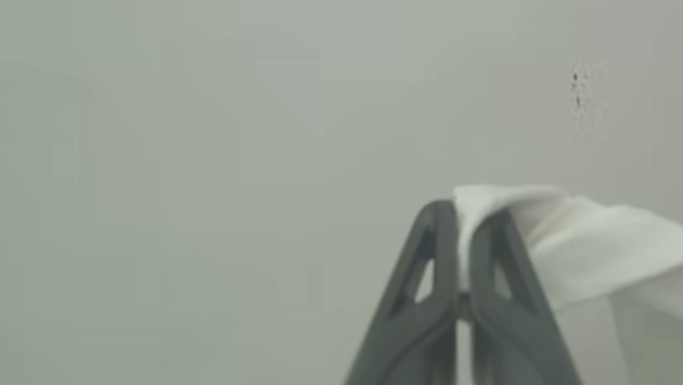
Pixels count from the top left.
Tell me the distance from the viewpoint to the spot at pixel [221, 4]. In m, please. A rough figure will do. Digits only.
0.68

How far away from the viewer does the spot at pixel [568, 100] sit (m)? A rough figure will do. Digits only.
0.64

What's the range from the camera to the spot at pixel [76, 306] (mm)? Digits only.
728

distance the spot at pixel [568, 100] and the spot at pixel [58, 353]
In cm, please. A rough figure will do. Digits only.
60

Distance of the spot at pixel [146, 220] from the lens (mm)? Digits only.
711

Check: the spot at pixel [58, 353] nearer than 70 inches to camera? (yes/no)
yes

